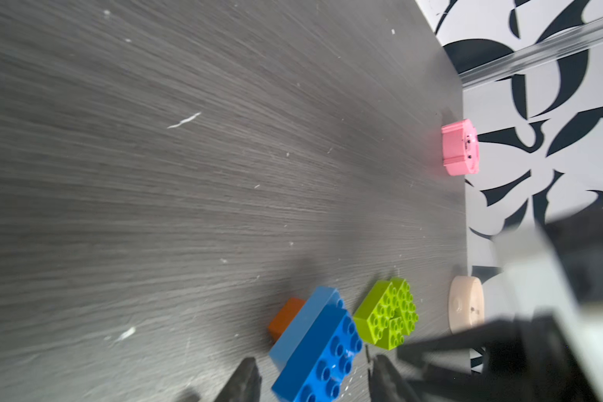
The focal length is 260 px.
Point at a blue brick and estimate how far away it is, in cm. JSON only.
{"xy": [320, 363], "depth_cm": 14.9}
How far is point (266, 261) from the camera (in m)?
0.199
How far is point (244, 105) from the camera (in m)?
0.191
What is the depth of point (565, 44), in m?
0.570
